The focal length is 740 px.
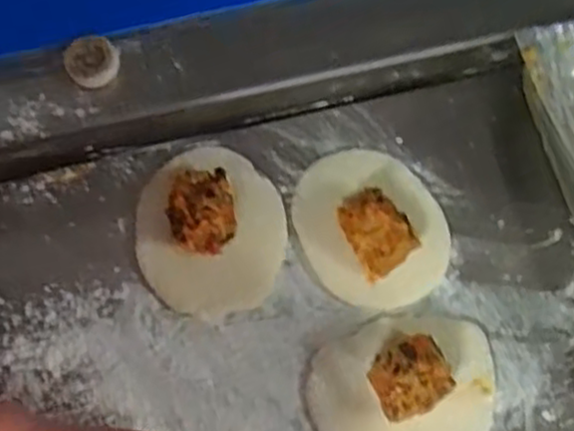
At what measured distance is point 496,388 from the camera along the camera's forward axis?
16.88 inches

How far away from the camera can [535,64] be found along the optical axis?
417 mm

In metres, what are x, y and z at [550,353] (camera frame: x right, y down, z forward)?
(0.153, 0.080, 0.435)

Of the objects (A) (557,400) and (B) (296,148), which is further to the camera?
(B) (296,148)

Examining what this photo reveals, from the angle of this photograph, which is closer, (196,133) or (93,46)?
(93,46)

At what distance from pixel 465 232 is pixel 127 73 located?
0.230 meters

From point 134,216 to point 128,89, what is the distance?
0.078 metres

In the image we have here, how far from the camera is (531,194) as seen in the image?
0.462 metres

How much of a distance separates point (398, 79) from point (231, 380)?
0.213m

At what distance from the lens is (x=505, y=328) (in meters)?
0.439

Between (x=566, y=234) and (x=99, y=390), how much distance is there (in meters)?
0.293

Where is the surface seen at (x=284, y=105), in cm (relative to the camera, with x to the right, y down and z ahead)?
(-0.2, -7.0, 47.1)

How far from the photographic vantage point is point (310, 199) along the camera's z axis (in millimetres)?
457

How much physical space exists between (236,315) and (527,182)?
19.9 cm

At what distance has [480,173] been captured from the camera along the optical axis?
0.469 meters

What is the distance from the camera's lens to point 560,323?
1.439 feet

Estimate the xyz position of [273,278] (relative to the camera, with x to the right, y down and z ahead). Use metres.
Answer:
(-0.008, 0.038, 0.448)

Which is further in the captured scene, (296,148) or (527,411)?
(296,148)

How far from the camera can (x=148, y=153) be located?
48.2 centimetres

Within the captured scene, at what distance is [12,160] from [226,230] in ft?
0.462

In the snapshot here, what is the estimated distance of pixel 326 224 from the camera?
1.471 ft
